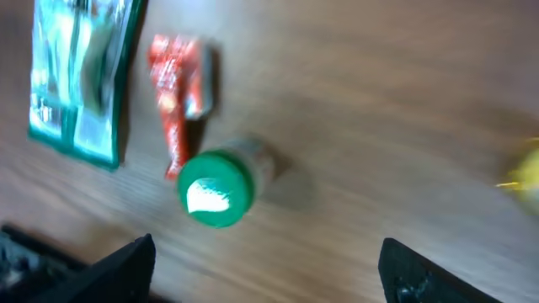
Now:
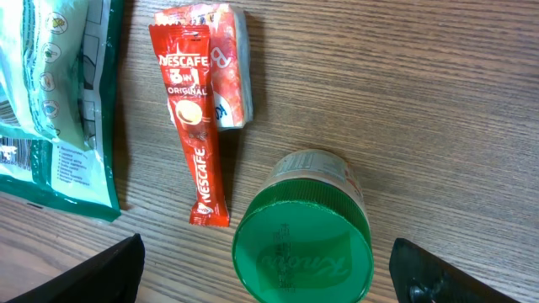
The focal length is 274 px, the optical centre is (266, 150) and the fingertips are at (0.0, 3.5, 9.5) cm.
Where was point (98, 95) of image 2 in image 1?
[112, 83]
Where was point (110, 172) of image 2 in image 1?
[115, 136]
